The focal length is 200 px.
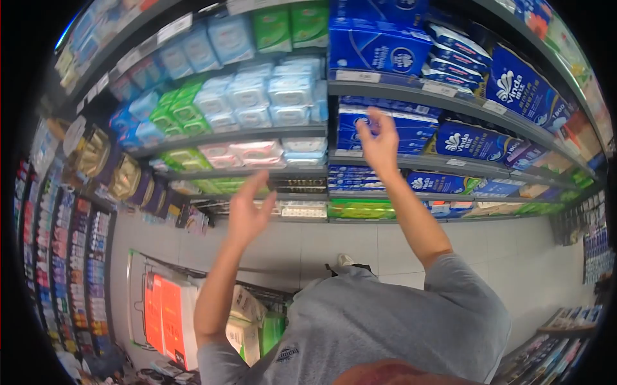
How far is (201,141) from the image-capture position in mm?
640

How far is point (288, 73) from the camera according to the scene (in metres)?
0.450

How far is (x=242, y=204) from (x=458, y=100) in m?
0.591

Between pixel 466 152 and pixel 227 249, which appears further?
pixel 466 152

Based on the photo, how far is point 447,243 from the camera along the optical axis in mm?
343

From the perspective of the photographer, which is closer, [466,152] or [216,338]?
[216,338]

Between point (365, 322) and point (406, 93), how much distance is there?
524 millimetres

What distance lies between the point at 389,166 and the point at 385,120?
93 millimetres

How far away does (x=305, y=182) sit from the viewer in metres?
1.018

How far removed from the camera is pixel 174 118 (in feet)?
1.624

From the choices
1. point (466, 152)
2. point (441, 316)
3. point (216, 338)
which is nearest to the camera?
point (441, 316)

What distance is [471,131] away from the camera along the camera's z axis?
544 millimetres

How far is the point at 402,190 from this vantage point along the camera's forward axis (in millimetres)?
364

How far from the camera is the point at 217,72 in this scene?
1.624ft

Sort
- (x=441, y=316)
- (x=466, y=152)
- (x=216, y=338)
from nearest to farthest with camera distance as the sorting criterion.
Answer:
(x=441, y=316) < (x=216, y=338) < (x=466, y=152)

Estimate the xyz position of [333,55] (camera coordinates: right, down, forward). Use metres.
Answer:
(0.034, -0.308, 0.335)

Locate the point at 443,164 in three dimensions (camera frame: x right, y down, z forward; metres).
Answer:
(0.563, -0.166, 0.750)

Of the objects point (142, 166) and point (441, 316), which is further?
point (142, 166)

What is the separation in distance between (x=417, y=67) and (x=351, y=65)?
0.149 metres

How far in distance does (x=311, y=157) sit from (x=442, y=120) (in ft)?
1.656

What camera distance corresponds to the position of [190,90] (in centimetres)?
47.0

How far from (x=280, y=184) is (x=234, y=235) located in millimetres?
723

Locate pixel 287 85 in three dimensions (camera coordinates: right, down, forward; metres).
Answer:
(-0.076, -0.291, 0.432)
